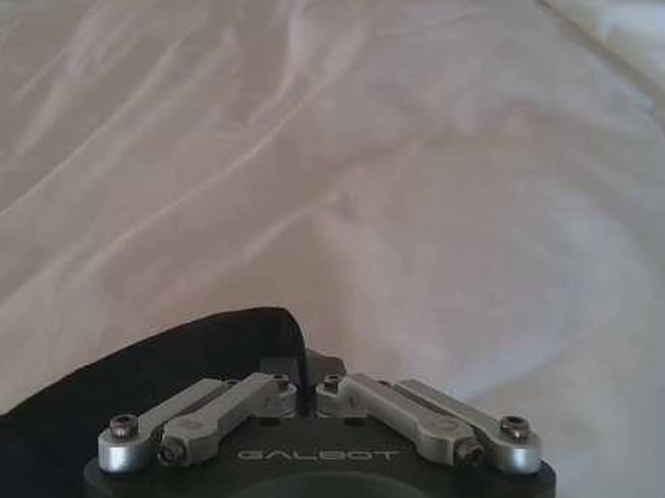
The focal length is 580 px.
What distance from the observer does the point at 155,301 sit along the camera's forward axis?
337 millimetres

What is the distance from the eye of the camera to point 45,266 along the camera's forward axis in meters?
0.382

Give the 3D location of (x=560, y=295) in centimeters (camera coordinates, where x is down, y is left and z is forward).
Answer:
(2.3, -11.1, 30.0)

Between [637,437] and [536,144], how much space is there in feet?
0.647

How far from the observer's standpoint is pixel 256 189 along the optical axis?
0.399 meters

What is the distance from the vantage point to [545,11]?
517 mm

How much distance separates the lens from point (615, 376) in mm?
266

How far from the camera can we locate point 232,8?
680 mm

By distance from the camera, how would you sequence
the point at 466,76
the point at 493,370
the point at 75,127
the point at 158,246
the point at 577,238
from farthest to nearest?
the point at 75,127
the point at 466,76
the point at 158,246
the point at 577,238
the point at 493,370

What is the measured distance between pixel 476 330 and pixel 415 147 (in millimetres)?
153

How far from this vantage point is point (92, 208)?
0.422 metres

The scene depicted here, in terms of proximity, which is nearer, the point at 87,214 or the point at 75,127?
the point at 87,214

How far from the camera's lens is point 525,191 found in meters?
0.354

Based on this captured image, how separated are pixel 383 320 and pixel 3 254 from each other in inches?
11.20

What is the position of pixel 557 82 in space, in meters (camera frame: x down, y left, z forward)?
(-0.121, -0.161, 0.435)

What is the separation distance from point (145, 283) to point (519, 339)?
8.39 inches

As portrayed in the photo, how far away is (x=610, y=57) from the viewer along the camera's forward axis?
463 mm

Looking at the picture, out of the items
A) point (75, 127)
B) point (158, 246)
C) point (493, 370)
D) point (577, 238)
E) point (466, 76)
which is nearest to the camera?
point (493, 370)

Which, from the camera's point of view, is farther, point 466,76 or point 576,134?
point 466,76

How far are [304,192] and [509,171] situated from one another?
129 millimetres

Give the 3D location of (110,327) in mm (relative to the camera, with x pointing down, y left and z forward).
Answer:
(45, 127, 325)

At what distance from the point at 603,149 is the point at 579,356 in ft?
0.522

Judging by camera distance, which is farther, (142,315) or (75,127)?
(75,127)
